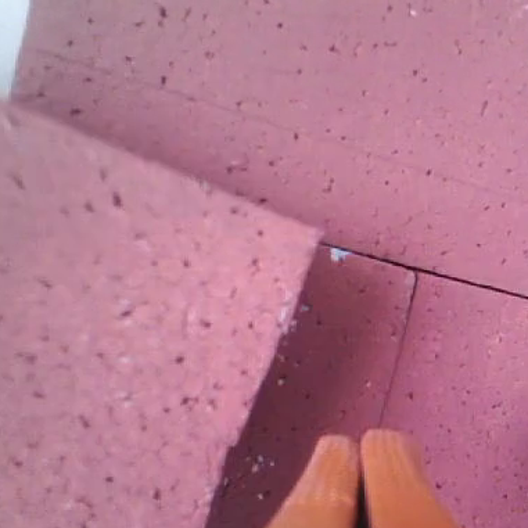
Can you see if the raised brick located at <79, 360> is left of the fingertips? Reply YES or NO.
YES.
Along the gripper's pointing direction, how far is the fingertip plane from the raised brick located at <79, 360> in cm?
1.6
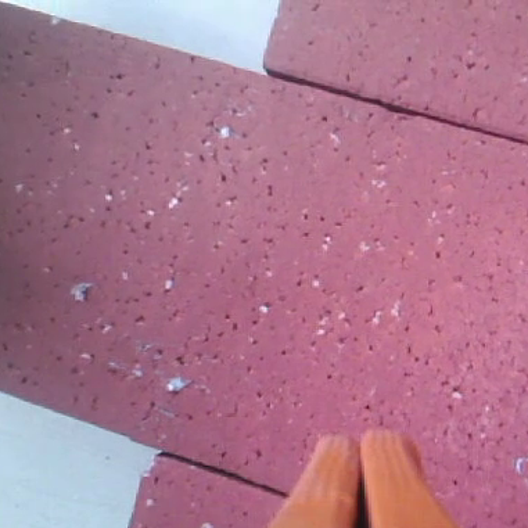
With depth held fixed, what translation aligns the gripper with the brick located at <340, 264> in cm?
left: 0.6, up: 1.1
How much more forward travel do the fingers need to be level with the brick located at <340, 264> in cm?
9.5
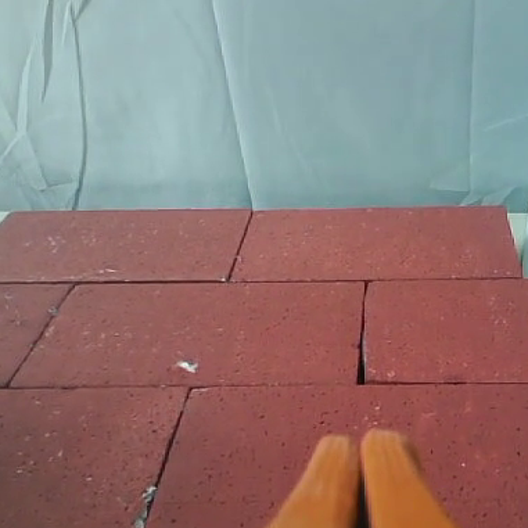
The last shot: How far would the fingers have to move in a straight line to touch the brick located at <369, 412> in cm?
31.3
